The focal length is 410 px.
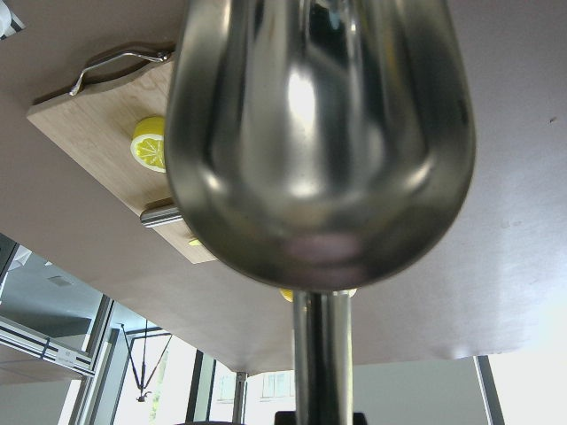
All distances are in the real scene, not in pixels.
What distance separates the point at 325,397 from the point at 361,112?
5.3cm

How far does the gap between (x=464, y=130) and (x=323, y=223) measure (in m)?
0.04

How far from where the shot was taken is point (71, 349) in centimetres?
136.6

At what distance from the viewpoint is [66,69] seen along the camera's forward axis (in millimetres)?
397

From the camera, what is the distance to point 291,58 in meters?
0.07

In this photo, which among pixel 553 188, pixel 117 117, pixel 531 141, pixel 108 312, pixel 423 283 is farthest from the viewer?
pixel 108 312

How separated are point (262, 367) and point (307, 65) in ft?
3.92

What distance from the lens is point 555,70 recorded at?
1.256 ft

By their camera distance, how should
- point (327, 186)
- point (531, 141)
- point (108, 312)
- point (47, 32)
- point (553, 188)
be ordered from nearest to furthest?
point (327, 186) < point (47, 32) < point (531, 141) < point (553, 188) < point (108, 312)

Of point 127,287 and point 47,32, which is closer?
point 47,32

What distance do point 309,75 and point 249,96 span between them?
0.01m

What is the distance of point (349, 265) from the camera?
0.08m

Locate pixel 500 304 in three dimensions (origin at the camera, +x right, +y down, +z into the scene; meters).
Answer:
(0.416, 0.180, 0.790)

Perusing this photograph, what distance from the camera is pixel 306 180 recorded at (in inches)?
2.88

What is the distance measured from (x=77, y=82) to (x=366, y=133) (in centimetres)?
40.4

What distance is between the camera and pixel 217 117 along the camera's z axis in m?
0.08

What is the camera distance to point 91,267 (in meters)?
0.71

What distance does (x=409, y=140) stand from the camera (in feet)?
0.25

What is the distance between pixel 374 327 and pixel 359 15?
2.941 feet

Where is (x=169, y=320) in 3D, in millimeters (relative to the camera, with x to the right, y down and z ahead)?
(-252, 241, 897)

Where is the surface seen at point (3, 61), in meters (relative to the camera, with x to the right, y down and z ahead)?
(-0.269, -0.144, 0.391)

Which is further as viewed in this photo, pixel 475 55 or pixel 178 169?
pixel 475 55

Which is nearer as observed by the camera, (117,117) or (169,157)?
(169,157)
